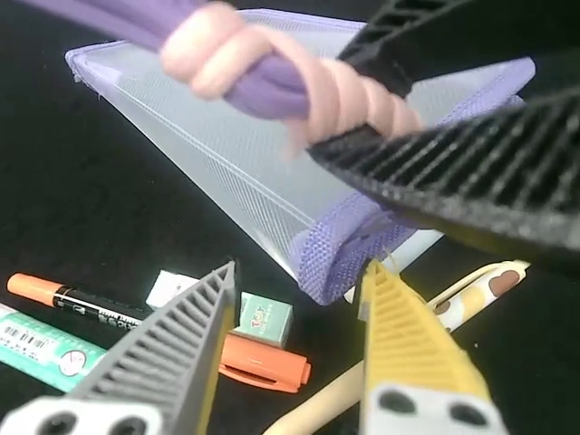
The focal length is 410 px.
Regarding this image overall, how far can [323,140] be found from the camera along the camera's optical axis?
3.11 inches

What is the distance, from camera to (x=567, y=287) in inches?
7.02

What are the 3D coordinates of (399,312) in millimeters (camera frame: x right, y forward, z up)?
(29, 99, -24)

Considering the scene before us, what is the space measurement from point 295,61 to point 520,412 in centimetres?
15.5

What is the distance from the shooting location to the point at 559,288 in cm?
17.8

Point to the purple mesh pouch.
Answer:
[226,153]

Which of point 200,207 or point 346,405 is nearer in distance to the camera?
point 346,405

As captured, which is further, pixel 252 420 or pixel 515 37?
pixel 252 420

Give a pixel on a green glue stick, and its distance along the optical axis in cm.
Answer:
[41, 344], 16.1 cm

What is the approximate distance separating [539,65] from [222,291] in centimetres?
25.7

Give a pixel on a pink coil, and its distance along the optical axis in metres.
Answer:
[353, 91], 0.076 metres

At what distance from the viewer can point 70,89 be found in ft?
0.952

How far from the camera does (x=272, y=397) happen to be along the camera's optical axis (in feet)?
0.537

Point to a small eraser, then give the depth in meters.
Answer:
(262,319), 0.171 meters

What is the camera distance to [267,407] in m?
0.162

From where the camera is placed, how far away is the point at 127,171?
0.241 meters

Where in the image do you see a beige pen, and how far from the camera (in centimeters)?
(471,295), 17.5 centimeters

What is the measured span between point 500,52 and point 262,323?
0.424 feet

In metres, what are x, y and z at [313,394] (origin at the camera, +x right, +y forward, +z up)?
(0.013, 0.164, -0.072)

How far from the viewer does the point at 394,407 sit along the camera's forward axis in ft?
0.223

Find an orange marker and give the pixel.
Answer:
[262, 362]

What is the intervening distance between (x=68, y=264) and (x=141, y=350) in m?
0.144

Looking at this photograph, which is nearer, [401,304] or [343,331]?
[401,304]
